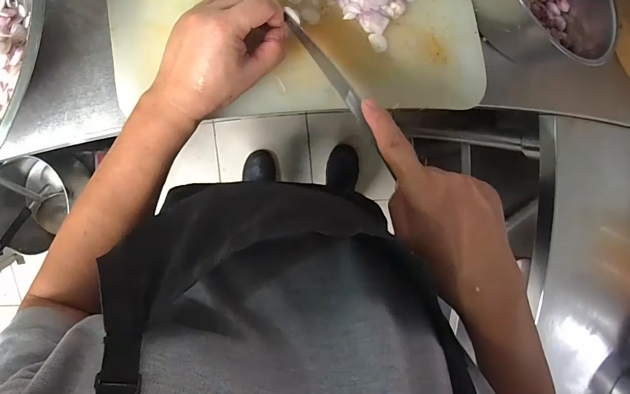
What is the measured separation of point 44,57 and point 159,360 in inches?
15.78

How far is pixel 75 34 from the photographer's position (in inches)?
13.73

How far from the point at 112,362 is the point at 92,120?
30.9 cm

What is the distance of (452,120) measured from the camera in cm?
113.7

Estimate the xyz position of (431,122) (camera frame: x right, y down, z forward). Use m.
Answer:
(0.385, -0.242, 1.186)

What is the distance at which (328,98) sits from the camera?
37.2cm

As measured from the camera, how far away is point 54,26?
1.150 feet

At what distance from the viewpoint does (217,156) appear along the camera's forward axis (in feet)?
4.102

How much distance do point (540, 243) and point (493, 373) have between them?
1.112 ft

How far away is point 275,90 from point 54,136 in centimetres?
25.7

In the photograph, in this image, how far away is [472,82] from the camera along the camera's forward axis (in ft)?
1.295

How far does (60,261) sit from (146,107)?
0.152 m

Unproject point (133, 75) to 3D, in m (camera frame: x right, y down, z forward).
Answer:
(-0.171, -0.127, 0.338)

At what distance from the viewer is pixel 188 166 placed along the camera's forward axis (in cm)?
117.0

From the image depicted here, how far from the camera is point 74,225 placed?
0.903 feet

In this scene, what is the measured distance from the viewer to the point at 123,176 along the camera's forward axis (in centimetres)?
28.9

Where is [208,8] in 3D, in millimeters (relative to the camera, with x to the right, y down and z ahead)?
(-77, -160, 284)
